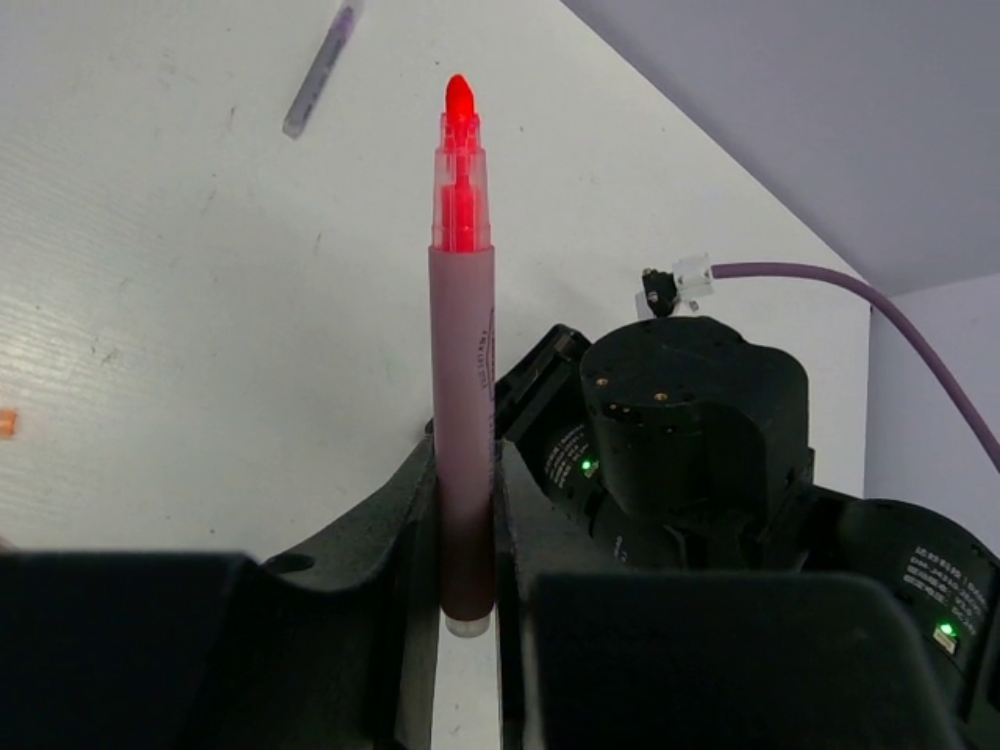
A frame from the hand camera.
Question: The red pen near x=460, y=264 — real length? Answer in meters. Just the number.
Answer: 0.101

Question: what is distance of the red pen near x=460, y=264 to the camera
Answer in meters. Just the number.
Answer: 0.095

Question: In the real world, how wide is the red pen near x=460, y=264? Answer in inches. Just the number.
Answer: 0.4

